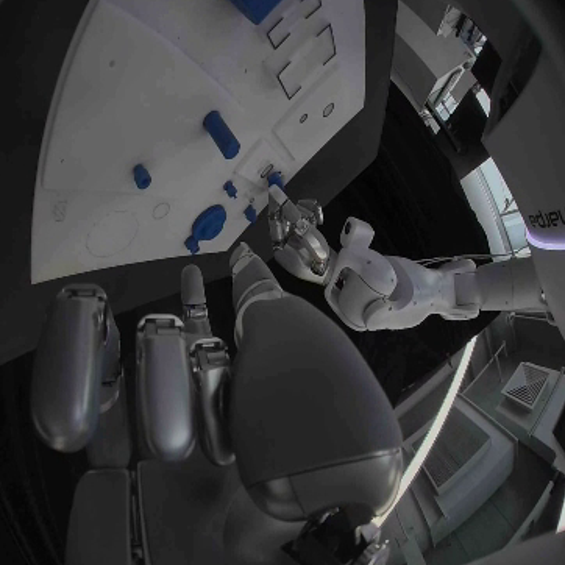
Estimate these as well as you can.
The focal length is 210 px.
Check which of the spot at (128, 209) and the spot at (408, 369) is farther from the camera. spot at (408, 369)
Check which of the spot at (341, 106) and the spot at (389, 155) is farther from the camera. spot at (389, 155)
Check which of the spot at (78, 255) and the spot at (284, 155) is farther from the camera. spot at (284, 155)
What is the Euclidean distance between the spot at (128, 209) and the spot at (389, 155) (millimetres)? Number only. 1606
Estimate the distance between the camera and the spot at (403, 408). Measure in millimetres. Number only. 2288
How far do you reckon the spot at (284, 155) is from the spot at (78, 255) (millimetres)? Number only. 302
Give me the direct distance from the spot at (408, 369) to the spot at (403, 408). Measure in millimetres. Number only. 1440
